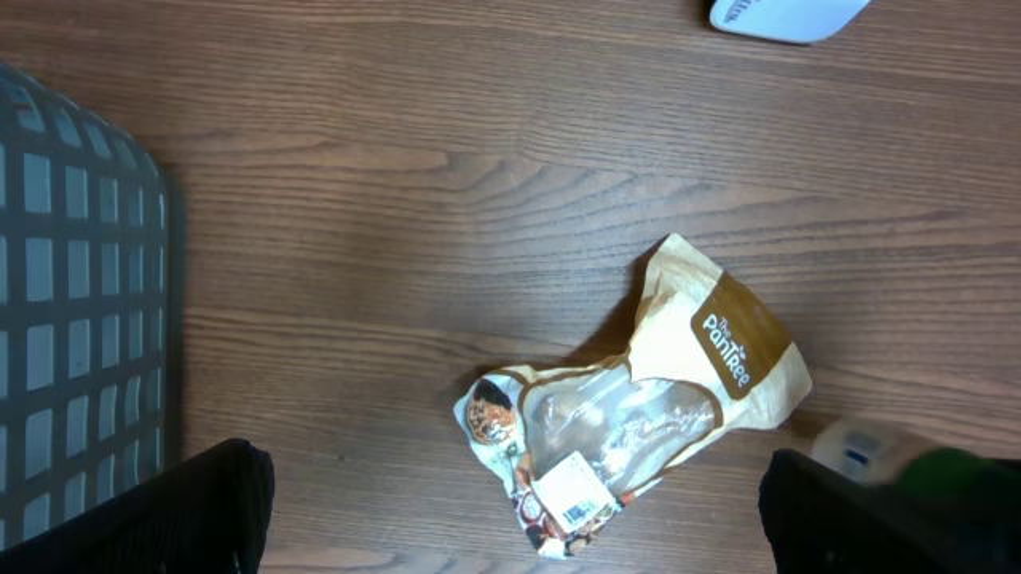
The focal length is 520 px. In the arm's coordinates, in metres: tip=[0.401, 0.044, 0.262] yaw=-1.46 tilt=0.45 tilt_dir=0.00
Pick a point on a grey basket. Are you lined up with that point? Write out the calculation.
Grey basket: pixel (90, 200)
Going straight down, the gripper lands at: (489, 332)
Offset right in the picture ~ -0.187 m
Offset up in the picture ~ 0.072 m
Picture right, in the arm's axes = (cos(yaw), sin(yaw)) = (cos(-1.46), sin(-1.46)) = (0.111, -0.994)
Picture up, in the arm's axes = (-sin(yaw), cos(yaw)) = (0.994, 0.111)
Move = offset right * picture right + offset up * picture up = -0.187 * (0.111, -0.994) + 0.072 * (0.994, 0.111) = (0.051, 0.194) m
Target = tip + move = (0.401, 0.044) + (0.051, 0.194) = (0.452, 0.238) m
Distance to move = sqrt(0.051**2 + 0.194**2) = 0.201 m
Lined up (within 0.02 m)? 0.201 >= 0.02, so no
